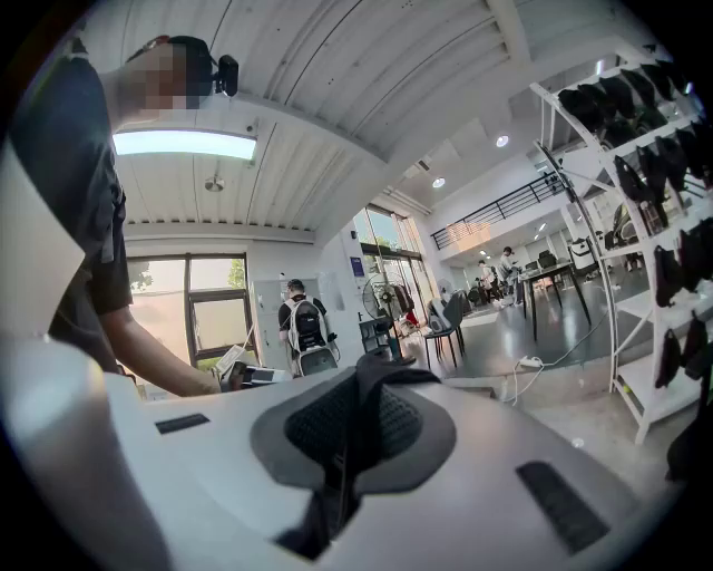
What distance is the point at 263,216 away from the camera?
236.7cm

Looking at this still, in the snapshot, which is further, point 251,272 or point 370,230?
point 370,230

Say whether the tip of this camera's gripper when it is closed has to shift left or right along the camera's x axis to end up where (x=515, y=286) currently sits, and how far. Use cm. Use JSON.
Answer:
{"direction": "right", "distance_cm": 406.2}

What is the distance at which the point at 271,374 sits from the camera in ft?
0.85

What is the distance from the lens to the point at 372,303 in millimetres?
3767

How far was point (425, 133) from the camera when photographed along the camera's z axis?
1.40 m

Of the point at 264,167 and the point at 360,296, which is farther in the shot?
the point at 360,296

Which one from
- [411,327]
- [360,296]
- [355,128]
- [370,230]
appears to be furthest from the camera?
[370,230]

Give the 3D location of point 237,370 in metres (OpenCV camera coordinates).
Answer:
(-0.230, 0.162, 0.255)

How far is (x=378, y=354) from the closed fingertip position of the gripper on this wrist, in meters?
3.48

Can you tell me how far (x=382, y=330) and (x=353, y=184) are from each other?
2.79m

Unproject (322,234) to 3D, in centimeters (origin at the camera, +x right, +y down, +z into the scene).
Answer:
(-70.0, -93.2, 303.2)

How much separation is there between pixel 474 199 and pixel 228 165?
735.9cm

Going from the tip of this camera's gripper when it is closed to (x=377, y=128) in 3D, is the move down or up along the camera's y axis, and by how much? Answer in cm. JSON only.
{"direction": "up", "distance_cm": 176.2}

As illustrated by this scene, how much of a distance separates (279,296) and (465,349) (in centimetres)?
282.1

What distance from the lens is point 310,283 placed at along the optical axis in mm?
2467

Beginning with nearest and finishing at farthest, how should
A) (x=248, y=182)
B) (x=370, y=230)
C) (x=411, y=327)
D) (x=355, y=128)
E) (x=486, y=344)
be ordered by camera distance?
(x=355, y=128)
(x=248, y=182)
(x=486, y=344)
(x=411, y=327)
(x=370, y=230)

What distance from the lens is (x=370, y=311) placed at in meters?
3.63

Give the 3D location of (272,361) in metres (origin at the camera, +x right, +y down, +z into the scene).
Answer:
(-1.111, 0.981, 1.883)

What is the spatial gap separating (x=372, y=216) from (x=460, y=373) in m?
4.92

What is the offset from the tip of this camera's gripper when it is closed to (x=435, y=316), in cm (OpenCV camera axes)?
(90.6, 32.6, 179.4)

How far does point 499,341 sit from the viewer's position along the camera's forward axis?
1985mm

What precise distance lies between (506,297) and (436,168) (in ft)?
15.29

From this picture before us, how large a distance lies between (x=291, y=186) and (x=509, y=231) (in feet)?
21.31

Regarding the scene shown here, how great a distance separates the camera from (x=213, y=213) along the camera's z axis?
1855 millimetres

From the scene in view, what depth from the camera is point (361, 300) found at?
352.8cm
